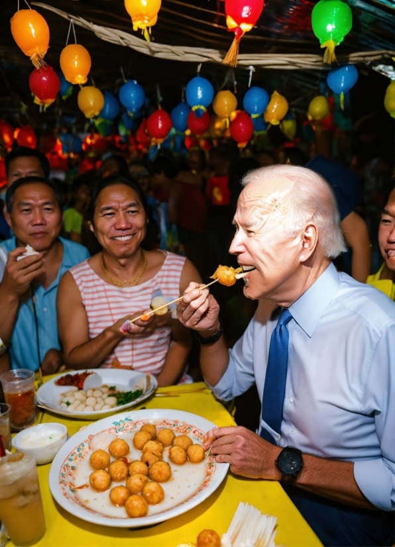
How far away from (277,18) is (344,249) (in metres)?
2.23

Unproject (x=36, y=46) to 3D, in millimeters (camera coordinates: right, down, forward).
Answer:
(-909, -1283, 2469)

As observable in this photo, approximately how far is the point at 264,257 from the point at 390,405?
76 centimetres

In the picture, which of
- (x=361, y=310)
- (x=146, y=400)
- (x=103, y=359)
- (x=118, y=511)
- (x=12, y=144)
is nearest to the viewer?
(x=118, y=511)

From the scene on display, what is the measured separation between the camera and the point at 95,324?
3059 millimetres

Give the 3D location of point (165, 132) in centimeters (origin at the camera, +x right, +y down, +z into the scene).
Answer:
(-35, -153, 474)

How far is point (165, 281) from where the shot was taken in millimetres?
3146

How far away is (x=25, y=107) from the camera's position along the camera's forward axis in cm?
684

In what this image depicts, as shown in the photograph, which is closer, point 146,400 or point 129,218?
point 146,400

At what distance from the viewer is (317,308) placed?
1958mm

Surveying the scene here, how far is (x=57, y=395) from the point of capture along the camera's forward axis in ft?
7.84

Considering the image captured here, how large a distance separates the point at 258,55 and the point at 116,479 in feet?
10.1

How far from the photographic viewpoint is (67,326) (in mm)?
2998

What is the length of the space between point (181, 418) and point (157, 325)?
3.38 feet

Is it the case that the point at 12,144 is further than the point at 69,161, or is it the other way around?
the point at 69,161

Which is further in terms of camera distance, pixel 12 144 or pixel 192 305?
pixel 12 144

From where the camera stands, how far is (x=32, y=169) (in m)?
4.19

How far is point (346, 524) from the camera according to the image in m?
1.92

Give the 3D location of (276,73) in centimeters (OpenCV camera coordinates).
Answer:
(97, -248, 541)

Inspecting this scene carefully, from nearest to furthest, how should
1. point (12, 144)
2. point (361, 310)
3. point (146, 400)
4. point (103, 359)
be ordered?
1. point (361, 310)
2. point (146, 400)
3. point (103, 359)
4. point (12, 144)

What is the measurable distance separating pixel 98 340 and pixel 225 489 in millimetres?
1330

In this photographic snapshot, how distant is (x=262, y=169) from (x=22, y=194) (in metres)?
2.05

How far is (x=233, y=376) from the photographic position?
2.45m
